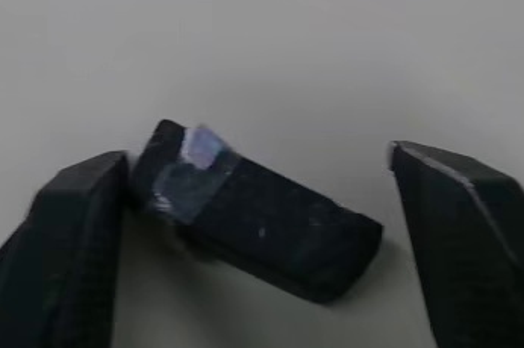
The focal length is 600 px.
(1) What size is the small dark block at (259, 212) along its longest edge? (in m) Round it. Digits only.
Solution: 0.04
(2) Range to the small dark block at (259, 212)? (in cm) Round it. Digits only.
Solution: 9
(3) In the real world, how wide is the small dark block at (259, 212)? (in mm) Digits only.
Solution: 16
